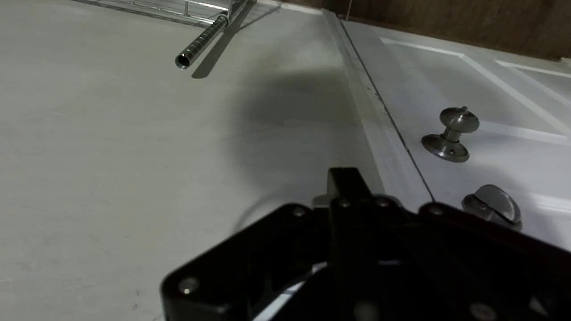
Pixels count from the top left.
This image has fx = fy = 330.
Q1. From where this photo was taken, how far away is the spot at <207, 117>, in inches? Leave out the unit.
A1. 18.4

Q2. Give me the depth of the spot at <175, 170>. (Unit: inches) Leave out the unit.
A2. 14.0

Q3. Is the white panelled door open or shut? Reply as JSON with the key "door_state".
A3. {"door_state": "shut"}

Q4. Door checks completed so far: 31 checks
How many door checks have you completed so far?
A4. I have completed 31 checks so far.

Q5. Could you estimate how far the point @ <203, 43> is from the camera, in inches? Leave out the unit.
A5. 23.5

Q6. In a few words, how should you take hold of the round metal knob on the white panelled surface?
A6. Grip its rim from both sides

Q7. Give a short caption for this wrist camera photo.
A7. Gripper near a white panelled door

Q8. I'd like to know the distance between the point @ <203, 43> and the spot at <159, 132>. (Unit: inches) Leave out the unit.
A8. 10.0

